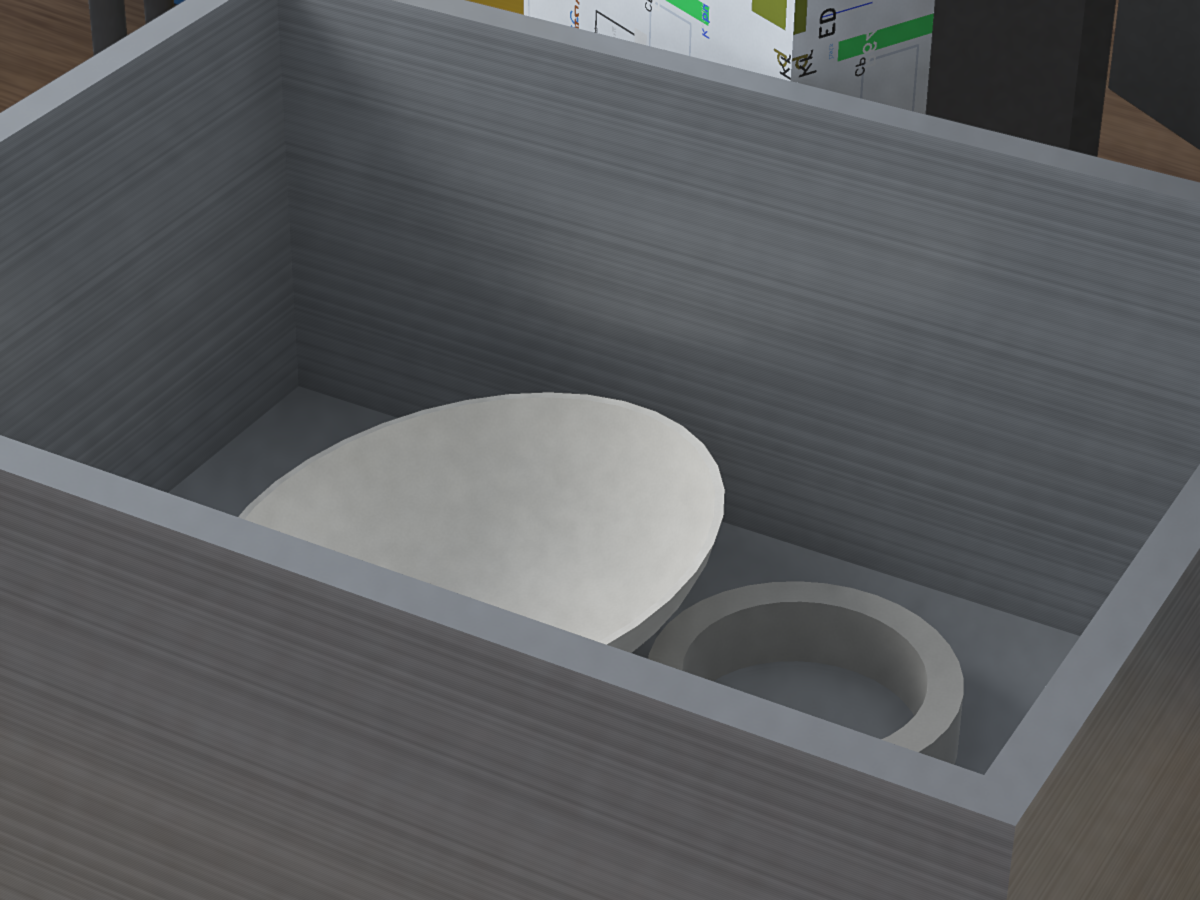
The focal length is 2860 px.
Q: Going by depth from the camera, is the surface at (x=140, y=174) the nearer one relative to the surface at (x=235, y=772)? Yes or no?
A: No.
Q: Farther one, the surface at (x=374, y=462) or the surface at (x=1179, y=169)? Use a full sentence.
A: Of the surface at (x=374, y=462) and the surface at (x=1179, y=169), the one farther from the camera is the surface at (x=1179, y=169).
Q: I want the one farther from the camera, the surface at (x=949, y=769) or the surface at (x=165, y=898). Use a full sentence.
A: Between the surface at (x=949, y=769) and the surface at (x=165, y=898), the more distant from the lens is the surface at (x=165, y=898).
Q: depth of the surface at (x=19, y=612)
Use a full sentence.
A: The camera sees the surface at (x=19, y=612) at a depth of 744 mm.
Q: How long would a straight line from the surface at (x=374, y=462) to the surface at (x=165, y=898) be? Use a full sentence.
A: Going straight from the surface at (x=374, y=462) to the surface at (x=165, y=898) covers 237 mm.
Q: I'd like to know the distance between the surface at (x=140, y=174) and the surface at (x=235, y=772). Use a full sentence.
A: Taking depth into account, the surface at (x=140, y=174) and the surface at (x=235, y=772) are 276 mm apart.
